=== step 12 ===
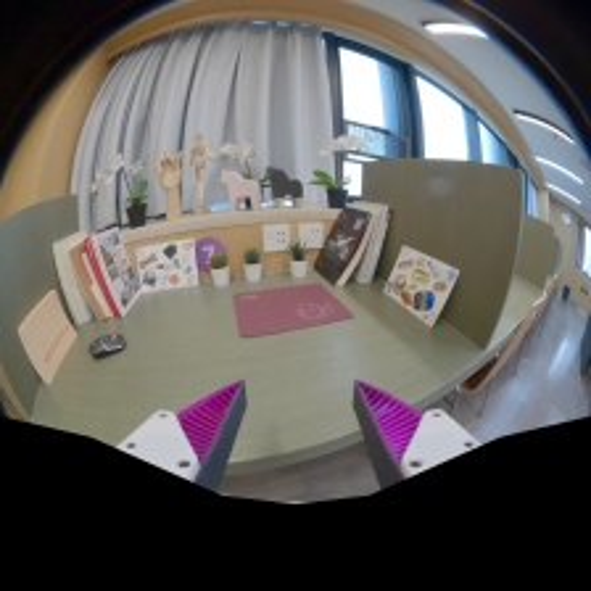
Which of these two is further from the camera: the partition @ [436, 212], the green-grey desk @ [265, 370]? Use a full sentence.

Of the partition @ [436, 212] and the green-grey desk @ [265, 370], the one sitting further away is the partition.

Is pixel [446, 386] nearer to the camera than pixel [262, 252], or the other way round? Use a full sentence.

The nearer to the camera, of pixel [262, 252] and pixel [446, 386], is pixel [446, 386].

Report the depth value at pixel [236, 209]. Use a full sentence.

The distance between the lens and pixel [236, 209] is 75.3 centimeters.

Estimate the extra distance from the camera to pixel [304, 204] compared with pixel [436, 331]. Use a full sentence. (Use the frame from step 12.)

Relative to pixel [436, 331], pixel [304, 204] is further back by 43.5 centimeters.

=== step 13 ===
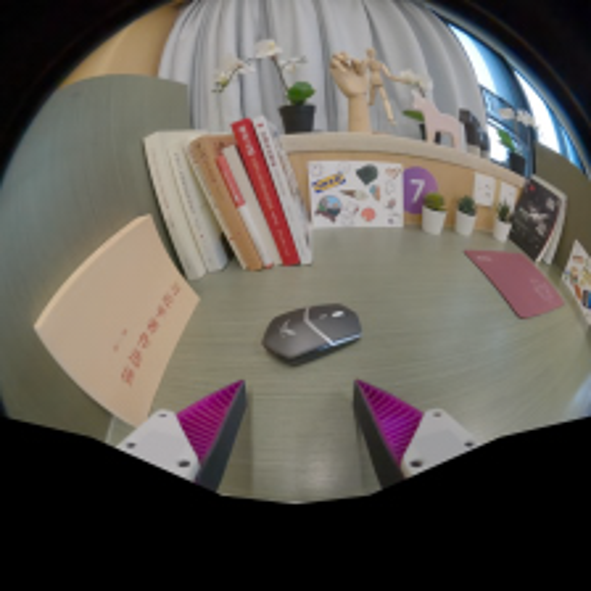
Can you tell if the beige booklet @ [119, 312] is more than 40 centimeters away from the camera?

No.

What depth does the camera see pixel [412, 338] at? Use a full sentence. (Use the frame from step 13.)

Pixel [412, 338] has a depth from the camera of 23.5 centimeters.

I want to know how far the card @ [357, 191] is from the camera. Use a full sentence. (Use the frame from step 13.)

The z-distance from the camera to the card @ [357, 191] is 45.0 centimeters.

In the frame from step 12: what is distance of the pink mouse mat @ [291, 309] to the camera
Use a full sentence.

Seen from the camera, the pink mouse mat @ [291, 309] lies at a depth of 56.0 centimeters.

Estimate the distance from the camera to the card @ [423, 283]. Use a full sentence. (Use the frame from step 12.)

In camera coordinates, the card @ [423, 283] has a depth of 52.3 centimeters.

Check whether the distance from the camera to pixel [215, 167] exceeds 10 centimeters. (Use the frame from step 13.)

Yes.

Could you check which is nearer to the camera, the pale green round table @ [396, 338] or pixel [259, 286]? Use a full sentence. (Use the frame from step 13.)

Between pixel [259, 286] and the pale green round table @ [396, 338], the nearer to the camera turns out to be the pale green round table @ [396, 338].

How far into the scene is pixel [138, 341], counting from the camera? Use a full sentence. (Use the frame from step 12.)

The scene depth at pixel [138, 341] is 42.8 centimeters.

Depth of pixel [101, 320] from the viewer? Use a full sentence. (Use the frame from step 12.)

Pixel [101, 320] sits 48.6 centimeters from the camera.

